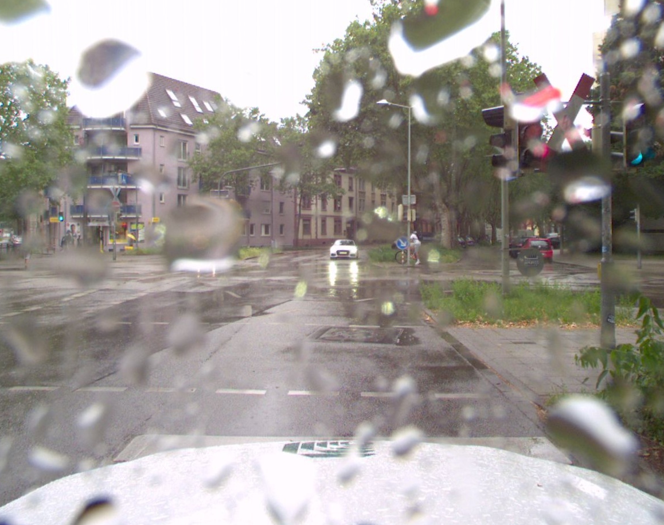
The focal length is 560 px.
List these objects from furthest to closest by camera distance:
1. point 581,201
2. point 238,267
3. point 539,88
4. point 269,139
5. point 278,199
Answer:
point 278,199, point 269,139, point 581,201, point 238,267, point 539,88

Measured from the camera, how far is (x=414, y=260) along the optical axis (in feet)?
89.5

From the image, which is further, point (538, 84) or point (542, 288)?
point (542, 288)

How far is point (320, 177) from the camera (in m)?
68.2

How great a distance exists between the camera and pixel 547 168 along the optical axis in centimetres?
705

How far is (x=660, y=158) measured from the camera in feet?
22.0

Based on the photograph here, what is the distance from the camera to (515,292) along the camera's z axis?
11641 mm

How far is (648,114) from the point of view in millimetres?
6793

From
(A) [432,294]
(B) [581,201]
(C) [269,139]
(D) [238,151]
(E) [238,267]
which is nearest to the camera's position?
(A) [432,294]

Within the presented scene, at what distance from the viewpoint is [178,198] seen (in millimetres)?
55553

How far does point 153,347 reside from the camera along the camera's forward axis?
7365 mm

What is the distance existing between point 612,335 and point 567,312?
7.38 ft

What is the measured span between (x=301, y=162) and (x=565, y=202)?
33301mm

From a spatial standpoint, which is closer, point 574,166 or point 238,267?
point 574,166

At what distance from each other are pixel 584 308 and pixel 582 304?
406 millimetres

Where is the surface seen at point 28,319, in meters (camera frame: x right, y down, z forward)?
(-5.40, 1.00, 9.83)

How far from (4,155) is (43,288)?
23.8 m

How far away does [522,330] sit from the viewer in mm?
8765

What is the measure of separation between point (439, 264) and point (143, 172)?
35.5m

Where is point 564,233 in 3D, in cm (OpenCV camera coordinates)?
(1909, -243, 4622)

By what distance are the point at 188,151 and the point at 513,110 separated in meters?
53.3

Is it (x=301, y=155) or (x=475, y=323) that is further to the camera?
(x=301, y=155)

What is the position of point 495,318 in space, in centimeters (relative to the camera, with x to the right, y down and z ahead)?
(272, 91, 944)
